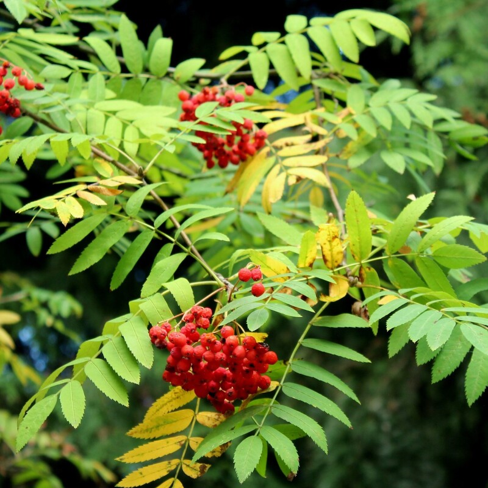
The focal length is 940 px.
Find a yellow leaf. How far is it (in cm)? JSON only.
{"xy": [154, 449], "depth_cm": 65.0}
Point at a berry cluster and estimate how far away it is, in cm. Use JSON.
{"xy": [213, 360], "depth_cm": 62.0}
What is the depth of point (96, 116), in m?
0.804
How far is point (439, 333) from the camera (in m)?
0.594
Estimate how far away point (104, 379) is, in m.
0.632
